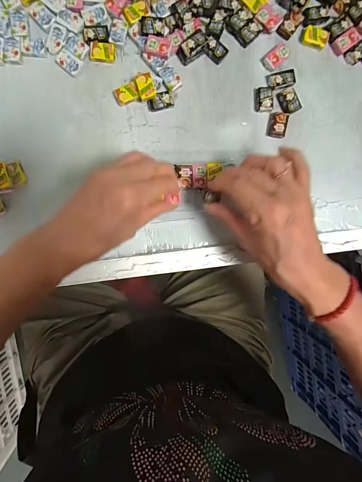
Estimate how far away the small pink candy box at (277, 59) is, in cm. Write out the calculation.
Endpoints: (264, 67), (287, 47)
Physical size ≈ 3.3 cm
Size in the image = √((287 - 264)² + (67 - 47)²) = 30 px
Focal length ≈ 290 px
Depth = focal length × physical size / size in the image = 290 × 3.3 / 30 = 31.9 cm
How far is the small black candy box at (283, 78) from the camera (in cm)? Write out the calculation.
Endpoints: (266, 83), (295, 76)
Physical size ≈ 3.3 cm
Size in the image = √((295 - 266)² + (83 - 76)²) = 30 px
Depth = focal length × physical size / size in the image = 290 × 3.3 / 30 = 31.9 cm
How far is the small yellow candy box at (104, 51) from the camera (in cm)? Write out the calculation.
Endpoints: (89, 52), (116, 52)
Physical size ≈ 2.9 cm
Size in the image = 116 - 89 = 27 px
Depth = focal length × physical size / size in the image = 290 × 2.9 / 27 = 31.1 cm
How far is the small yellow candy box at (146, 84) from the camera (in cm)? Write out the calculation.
Endpoints: (141, 73), (149, 99)
Physical size ≈ 3.0 cm
Size in the image = √((149 - 141)² + (99 - 73)²) = 27 px
Depth = focal length × physical size / size in the image = 290 × 3.0 / 27 = 32.2 cm
